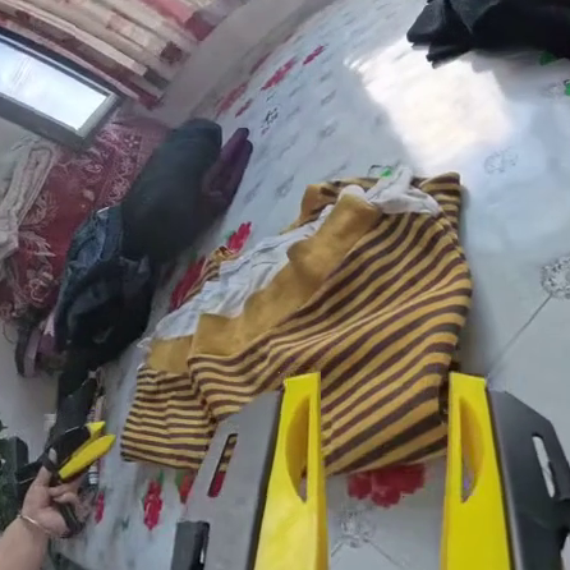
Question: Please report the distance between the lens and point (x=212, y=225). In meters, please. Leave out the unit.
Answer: 1.031

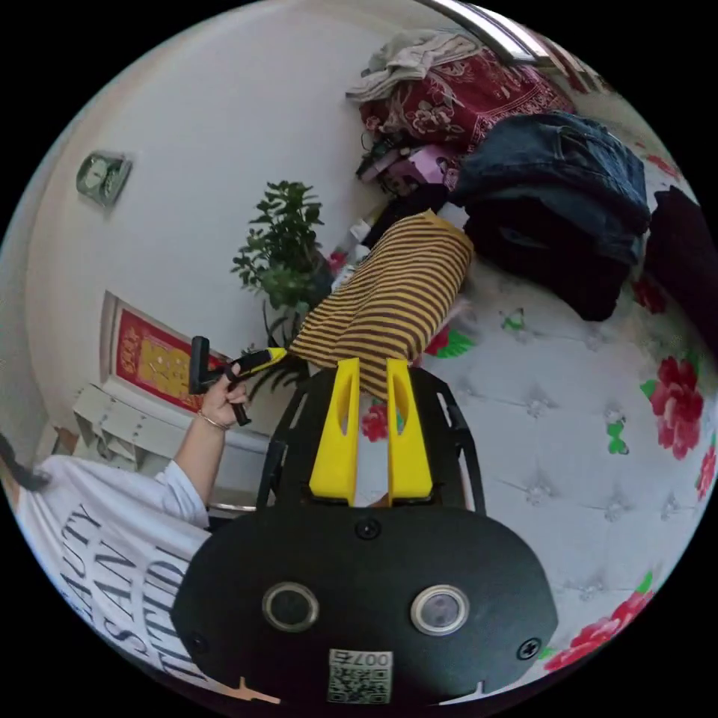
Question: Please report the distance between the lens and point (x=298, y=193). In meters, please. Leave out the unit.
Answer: 0.606

